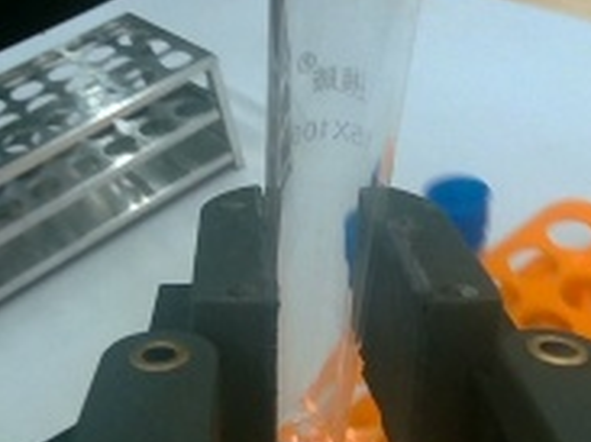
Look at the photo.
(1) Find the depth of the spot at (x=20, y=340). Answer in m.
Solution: About 0.342 m from the camera.
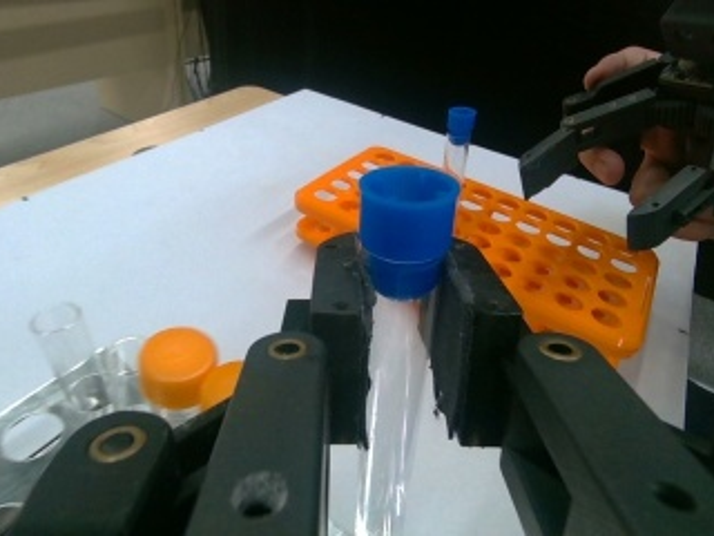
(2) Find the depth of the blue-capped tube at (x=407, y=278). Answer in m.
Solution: About 0.095 m from the camera.
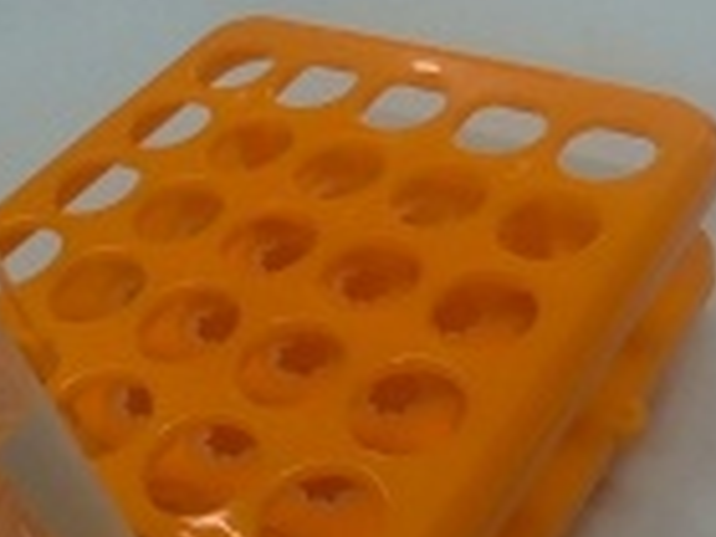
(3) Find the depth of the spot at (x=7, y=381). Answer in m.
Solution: About 0.116 m from the camera.
